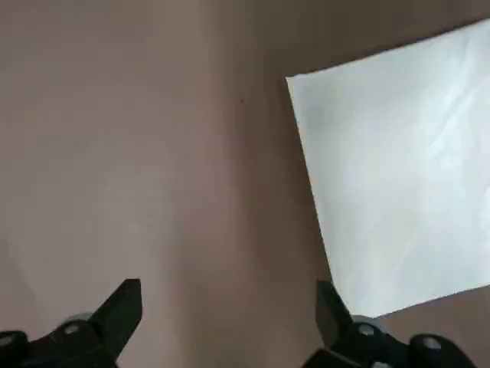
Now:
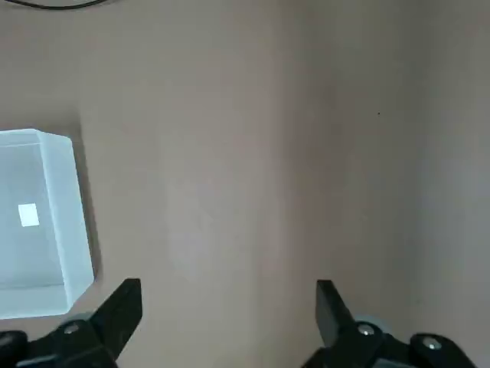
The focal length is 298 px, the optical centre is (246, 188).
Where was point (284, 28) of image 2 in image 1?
[102, 16]
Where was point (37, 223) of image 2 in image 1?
out of view
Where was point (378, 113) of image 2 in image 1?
[244, 106]
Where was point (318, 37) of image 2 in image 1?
[149, 21]
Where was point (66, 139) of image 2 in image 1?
out of view
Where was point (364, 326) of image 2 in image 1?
on the gripper
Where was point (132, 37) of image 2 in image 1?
out of view
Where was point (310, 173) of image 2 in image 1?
[178, 190]
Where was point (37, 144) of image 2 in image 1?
out of view
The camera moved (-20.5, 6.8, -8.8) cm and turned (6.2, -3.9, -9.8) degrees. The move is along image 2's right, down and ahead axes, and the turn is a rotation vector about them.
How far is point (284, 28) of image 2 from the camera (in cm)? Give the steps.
In image 1: (102, 16)
Lens distortion: small
Corrected for the turn = (102, 16) rotated by (-6.2, 3.9, 9.8) degrees = (159, 42)
Disparity in x = 159 − 284 = -125 px
Pixels from centre = 159 − 246 = -87 px
Depth = (focal length × move right − pixels from centre × move ahead) / disparity = (298 × (-20.5) − (-87) × (-8.8)) / (-125) = (-6109 − 765.6) / (-125) = -6874.6 / (-125) = 55.0 cm
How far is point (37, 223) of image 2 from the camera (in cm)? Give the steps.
In image 1: out of view, so can't triangulate
Depth ≈ 59.3 cm
